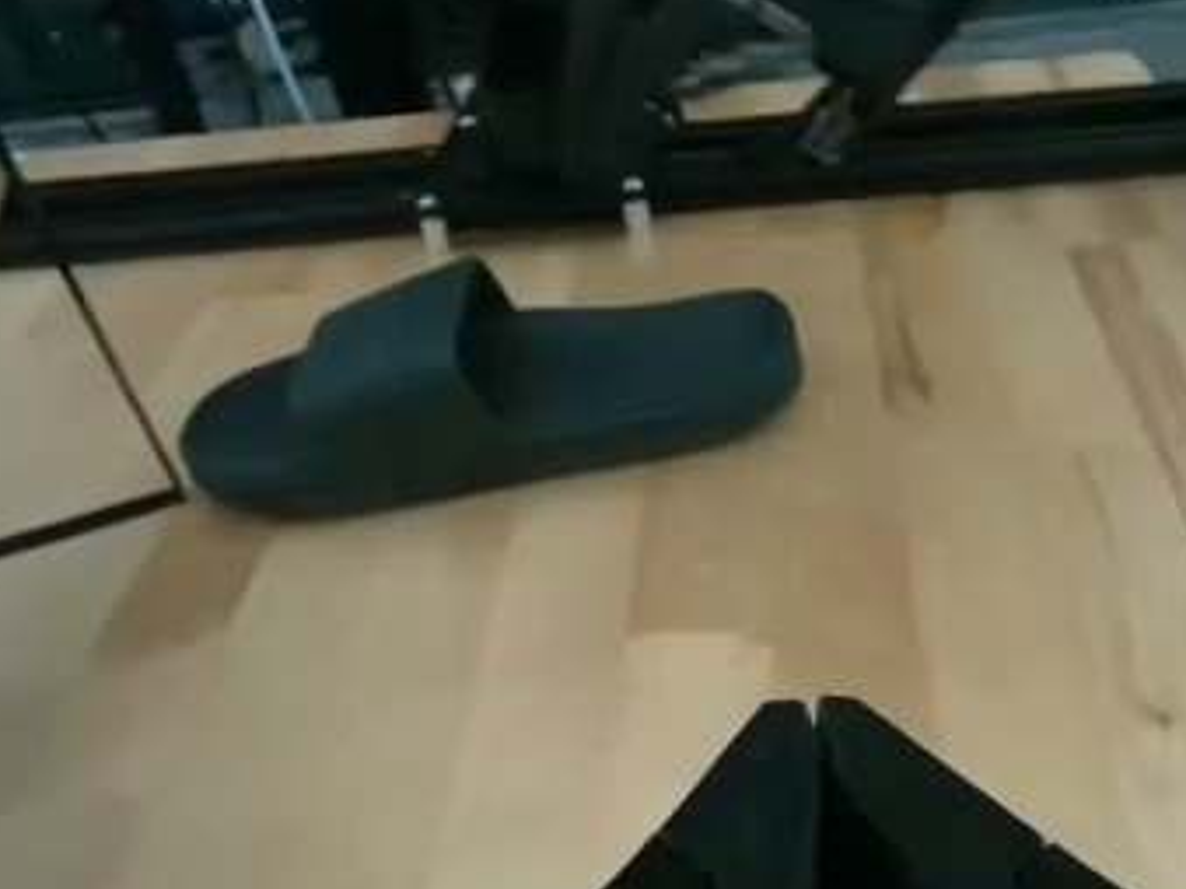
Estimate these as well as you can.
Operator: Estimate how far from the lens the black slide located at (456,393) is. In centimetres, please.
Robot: 40.1 centimetres
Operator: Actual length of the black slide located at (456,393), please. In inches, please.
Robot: 9.3 inches
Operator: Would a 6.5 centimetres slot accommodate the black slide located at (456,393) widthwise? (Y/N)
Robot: N
